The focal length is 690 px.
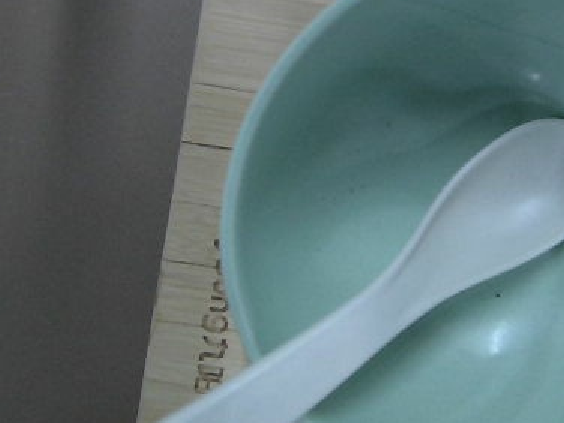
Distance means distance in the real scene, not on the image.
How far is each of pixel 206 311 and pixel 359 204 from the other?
0.088m

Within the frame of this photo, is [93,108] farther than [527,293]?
Yes

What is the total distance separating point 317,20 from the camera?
15.0 cm

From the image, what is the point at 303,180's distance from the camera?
189mm

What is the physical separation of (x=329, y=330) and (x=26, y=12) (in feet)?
0.636

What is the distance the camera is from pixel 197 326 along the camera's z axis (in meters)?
0.265

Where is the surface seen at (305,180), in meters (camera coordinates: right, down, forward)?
(0.006, -0.008, 0.189)

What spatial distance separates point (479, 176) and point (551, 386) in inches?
2.52

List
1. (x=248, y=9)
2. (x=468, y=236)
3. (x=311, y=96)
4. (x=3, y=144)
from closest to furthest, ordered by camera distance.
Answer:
(x=311, y=96) → (x=468, y=236) → (x=248, y=9) → (x=3, y=144)

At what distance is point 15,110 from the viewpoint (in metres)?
0.282

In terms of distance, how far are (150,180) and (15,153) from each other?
5.3 cm

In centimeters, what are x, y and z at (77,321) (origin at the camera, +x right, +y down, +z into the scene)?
(-7.8, 4.2, 28.1)

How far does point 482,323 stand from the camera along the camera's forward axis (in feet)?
0.686

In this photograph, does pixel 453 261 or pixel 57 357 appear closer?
pixel 453 261

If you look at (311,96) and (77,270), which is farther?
(77,270)

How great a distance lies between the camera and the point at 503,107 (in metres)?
0.198

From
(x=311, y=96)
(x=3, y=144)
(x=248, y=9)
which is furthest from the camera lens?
(x=3, y=144)

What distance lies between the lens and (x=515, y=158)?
19.4cm

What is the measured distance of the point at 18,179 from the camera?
282mm

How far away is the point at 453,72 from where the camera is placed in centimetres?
18.9

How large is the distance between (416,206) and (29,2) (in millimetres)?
177

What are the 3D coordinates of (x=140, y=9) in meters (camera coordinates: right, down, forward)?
(-0.056, -0.080, 0.279)
